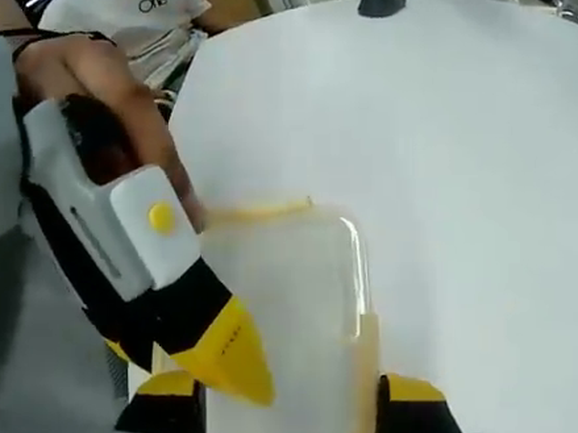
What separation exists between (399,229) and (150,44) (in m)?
0.813

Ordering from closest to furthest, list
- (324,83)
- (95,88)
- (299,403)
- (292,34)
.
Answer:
(95,88), (299,403), (324,83), (292,34)

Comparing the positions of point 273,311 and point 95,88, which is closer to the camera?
point 95,88

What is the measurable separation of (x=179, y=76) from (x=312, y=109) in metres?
0.608

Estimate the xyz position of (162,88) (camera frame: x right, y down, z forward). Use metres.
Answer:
(-0.313, -0.326, 0.592)

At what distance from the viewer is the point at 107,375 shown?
214mm

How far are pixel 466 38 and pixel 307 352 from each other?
44.7 centimetres

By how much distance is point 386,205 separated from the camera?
0.206 m

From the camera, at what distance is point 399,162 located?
220 mm

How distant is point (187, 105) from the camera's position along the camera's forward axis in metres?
0.363

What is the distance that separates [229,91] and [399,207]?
27.2 cm

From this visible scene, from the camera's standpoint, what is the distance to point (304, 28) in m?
0.384

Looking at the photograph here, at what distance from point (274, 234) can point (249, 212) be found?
0.034 meters

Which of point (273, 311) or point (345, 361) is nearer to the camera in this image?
point (345, 361)

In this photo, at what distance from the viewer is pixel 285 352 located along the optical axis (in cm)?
17.8

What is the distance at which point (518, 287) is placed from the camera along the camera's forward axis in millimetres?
146

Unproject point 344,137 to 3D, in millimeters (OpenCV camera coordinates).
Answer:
(51, -74, 248)

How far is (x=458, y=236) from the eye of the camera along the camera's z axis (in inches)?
7.01

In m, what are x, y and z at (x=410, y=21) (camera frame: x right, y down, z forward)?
(0.189, -0.312, 0.327)

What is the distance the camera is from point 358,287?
185 millimetres

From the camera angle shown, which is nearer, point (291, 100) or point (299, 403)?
point (299, 403)

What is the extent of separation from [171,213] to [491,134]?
27.5 cm

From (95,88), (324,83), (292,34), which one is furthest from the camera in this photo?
(292,34)
